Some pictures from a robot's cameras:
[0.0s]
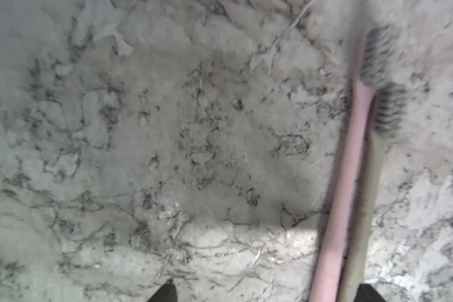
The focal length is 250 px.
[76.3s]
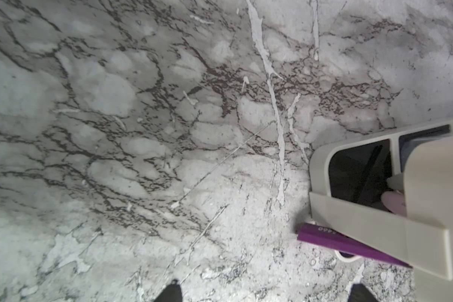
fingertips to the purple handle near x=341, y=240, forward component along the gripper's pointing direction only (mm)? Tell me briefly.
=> 57 mm in the pointing direction.
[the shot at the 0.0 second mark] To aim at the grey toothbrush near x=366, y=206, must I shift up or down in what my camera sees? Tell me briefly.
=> Nudge it up.
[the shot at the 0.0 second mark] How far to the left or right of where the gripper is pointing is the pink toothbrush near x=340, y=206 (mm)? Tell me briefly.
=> That's 34 mm to the right.
